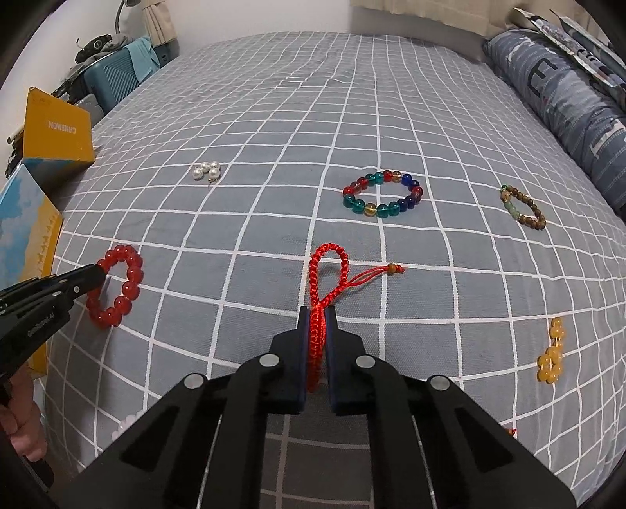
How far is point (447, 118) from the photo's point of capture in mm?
324

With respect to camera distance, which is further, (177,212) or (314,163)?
(314,163)

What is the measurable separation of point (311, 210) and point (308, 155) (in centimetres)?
8.2

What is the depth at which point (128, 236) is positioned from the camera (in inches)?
6.82

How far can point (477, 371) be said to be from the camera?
112 mm

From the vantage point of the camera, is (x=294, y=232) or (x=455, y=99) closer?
(x=294, y=232)

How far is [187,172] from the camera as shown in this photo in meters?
0.221

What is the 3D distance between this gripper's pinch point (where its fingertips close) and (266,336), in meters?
0.033

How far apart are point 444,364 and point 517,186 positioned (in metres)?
0.245

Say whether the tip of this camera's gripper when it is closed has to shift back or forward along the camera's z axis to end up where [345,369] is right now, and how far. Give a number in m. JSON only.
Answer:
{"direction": "back", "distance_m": 0.057}

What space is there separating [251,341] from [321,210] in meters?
0.107

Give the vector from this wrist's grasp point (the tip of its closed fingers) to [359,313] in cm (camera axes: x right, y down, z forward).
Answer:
(2.2, -0.3, 0.7)

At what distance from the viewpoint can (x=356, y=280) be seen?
0.148 metres

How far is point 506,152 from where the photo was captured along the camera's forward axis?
268mm

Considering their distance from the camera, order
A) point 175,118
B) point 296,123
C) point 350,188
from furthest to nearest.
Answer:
point 175,118 > point 296,123 > point 350,188

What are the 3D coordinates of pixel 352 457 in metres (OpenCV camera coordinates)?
(0.017, 0.104, 0.092)

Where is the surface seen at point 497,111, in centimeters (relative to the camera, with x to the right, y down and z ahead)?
(44.1, -35.8, 39.4)

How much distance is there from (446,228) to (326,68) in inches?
21.44

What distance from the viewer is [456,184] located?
20.6cm

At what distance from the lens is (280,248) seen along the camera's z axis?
16.2 cm

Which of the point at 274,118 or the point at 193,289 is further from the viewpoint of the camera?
the point at 274,118

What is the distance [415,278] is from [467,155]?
0.212m

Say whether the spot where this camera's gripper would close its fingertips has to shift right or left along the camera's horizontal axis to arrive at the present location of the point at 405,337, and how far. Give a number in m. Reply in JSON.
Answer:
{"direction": "right", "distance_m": 0.048}

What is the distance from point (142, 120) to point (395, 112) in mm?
533

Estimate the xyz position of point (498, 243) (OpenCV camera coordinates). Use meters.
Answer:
(0.151, -0.010, 0.162)

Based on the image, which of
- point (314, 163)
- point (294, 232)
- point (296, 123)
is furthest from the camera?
point (296, 123)

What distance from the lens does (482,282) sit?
0.144m
